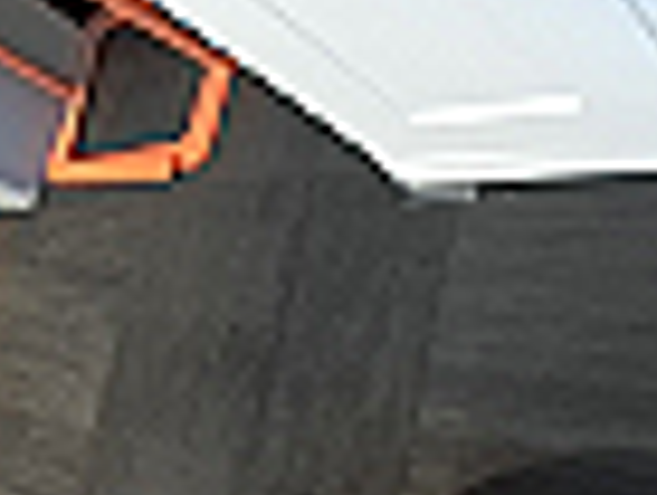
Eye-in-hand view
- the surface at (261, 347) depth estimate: 4.1 feet
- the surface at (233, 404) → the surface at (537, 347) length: 1.5 feet
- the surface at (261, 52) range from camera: 3.1 feet
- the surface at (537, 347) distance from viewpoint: 3.4 feet
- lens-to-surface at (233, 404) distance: 4.1 feet
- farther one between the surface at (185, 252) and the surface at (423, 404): the surface at (185, 252)
